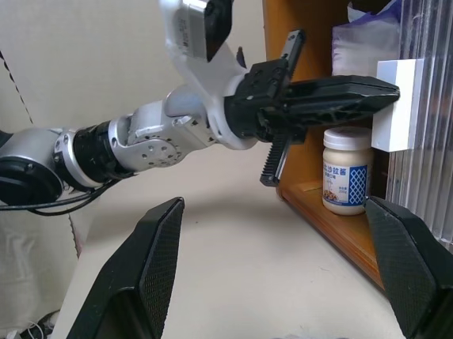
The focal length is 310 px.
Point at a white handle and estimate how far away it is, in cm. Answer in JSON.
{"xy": [396, 103], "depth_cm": 18.5}
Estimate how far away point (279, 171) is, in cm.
21.8
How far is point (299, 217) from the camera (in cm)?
38.9
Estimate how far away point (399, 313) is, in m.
0.08
